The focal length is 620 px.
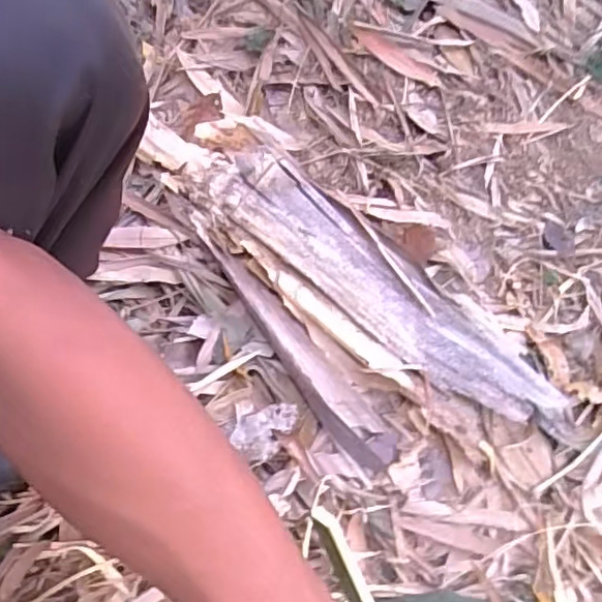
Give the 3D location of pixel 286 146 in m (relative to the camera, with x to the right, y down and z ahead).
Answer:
(-0.019, -0.193, 0.779)

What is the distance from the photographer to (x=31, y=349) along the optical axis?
0.779 feet

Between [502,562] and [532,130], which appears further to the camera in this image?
[532,130]

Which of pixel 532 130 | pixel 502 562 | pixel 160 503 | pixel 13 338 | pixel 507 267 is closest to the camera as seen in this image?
pixel 13 338

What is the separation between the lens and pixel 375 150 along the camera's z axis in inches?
31.91

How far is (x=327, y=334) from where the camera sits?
0.68m

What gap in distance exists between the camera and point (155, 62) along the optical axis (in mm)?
793

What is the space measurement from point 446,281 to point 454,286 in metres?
0.01

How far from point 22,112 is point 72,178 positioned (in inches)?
1.66

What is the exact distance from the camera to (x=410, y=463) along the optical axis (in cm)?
66.6

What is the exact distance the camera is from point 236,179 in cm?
71.7

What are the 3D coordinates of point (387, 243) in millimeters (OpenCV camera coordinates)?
(100, -66, 720)

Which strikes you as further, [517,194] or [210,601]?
[517,194]

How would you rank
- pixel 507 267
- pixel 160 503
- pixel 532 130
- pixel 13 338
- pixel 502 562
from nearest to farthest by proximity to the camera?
pixel 13 338 < pixel 160 503 < pixel 502 562 < pixel 507 267 < pixel 532 130

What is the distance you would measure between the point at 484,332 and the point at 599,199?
344 mm

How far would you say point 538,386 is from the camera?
2.162 feet

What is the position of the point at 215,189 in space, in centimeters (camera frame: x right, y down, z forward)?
(-9.8, -12.8, 71.7)

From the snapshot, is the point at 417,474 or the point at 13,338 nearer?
the point at 13,338

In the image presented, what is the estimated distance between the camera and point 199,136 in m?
0.73

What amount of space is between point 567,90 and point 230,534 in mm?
890

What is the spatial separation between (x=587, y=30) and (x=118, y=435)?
1010mm

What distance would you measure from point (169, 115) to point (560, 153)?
1.803ft

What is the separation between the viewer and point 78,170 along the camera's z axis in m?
0.28
